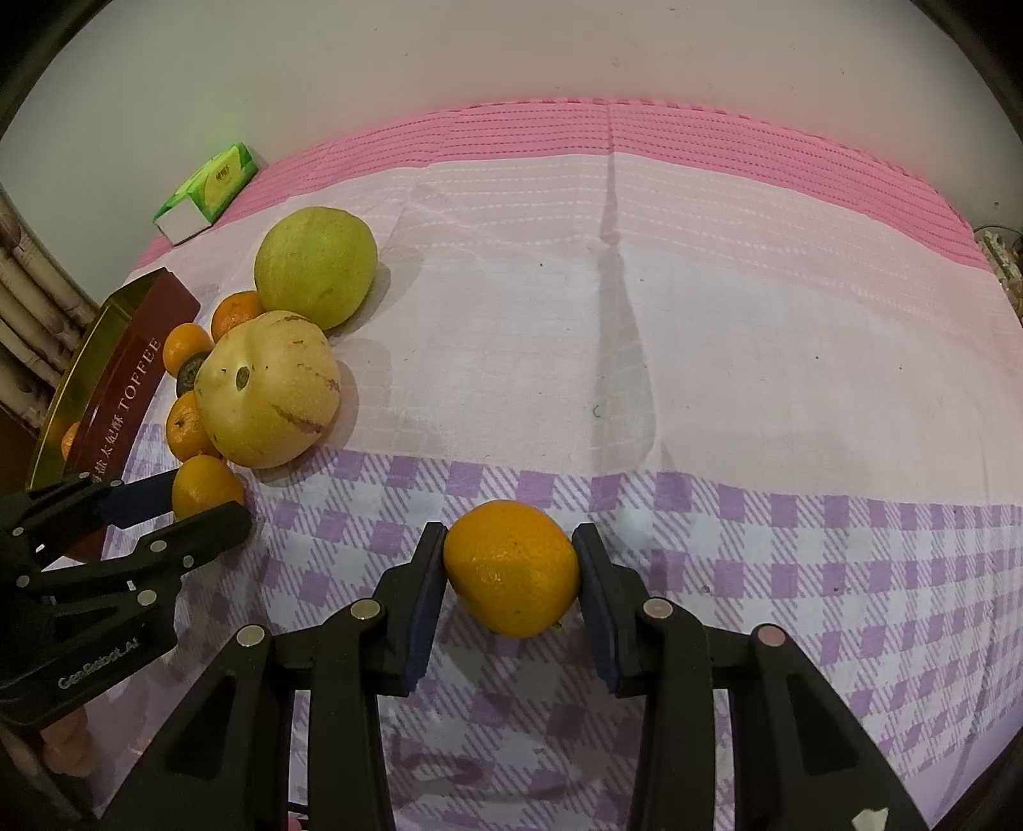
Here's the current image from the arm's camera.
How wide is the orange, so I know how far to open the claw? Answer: 3.3cm
